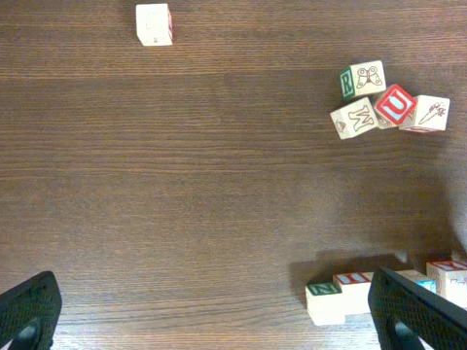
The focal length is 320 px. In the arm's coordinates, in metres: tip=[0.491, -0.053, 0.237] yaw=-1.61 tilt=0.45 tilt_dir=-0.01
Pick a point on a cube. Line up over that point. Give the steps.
Cube: at (154, 20)
Spot straight below the gripper: (217, 205)
Error right in the image ≈ -0.063 m
Error up in the image ≈ 0.180 m
Image right, in the arm's axes = (cos(yaw), sin(yaw)) = (cos(-1.61), sin(-1.61)) = (-0.039, -0.999)
Image up, in the arm's axes = (-sin(yaw), cos(yaw)) = (0.999, -0.039)
Move = error right × image right + error up × image up = -0.063 × (-0.039, -0.999) + 0.180 × (0.999, -0.039) = (0.182, 0.056) m
Goal = tip + move = (0.491, -0.053) + (0.182, 0.056) = (0.673, 0.003) m
Length of the move = √(0.182² + 0.056²) = 0.190 m
Lined up already (within 0.02 m)? 0.190 ≥ 0.02, so no
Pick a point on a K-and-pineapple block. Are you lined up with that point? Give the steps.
K-and-pineapple block: at (362, 77)
Spot straight below the gripper: (217, 205)
Error right in the image ≈ 0.137 m
Error up in the image ≈ 0.128 m
Image right, in the arm's axes = (cos(yaw), sin(yaw)) = (cos(-1.61), sin(-1.61)) = (-0.039, -0.999)
Image up, in the arm's axes = (-sin(yaw), cos(yaw)) = (0.999, -0.039)
Move = error right × image right + error up × image up = 0.137 × (-0.039, -0.999) + 0.128 × (0.999, -0.039) = (0.123, -0.142) m
Goal = tip + move = (0.491, -0.053) + (0.123, -0.142) = (0.614, -0.195) m
Length of the move = √(0.123² + (-0.142)²) = 0.188 m
Lined up (within 0.02 m)? 0.188 ≥ 0.02, so no
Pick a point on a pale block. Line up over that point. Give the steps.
Pale block: at (325, 301)
Spot straight below the gripper: (217, 205)
Error right in the image ≈ 0.108 m
Error up in the image ≈ -0.092 m
Image right, in the arm's axes = (cos(yaw), sin(yaw)) = (cos(-1.61), sin(-1.61)) = (-0.039, -0.999)
Image up, in the arm's axes = (-sin(yaw), cos(yaw)) = (0.999, -0.039)
Move = error right × image right + error up × image up = 0.108 × (-0.039, -0.999) + (-0.092) × (0.999, -0.039) = (-0.096, -0.104) m
Goal = tip + move = (0.491, -0.053) + (-0.096, -0.104) = (0.395, -0.157) m
Length of the move = √((-0.096)² + (-0.104)²) = 0.142 m
Lined up already (within 0.02 m)? 0.142 ≥ 0.02, so no
